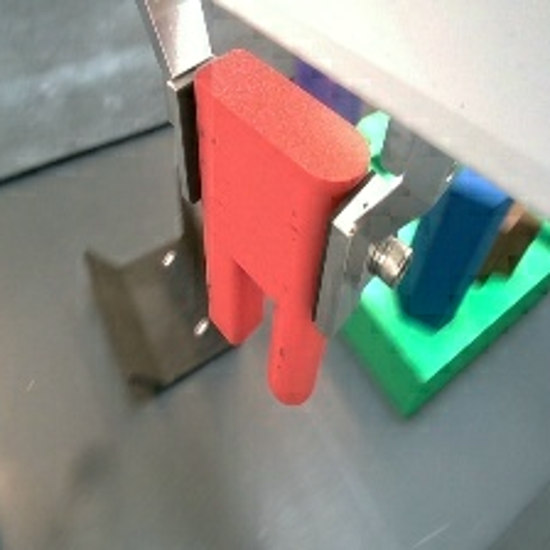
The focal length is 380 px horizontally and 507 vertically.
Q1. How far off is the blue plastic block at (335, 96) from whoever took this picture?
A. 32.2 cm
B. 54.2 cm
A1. A

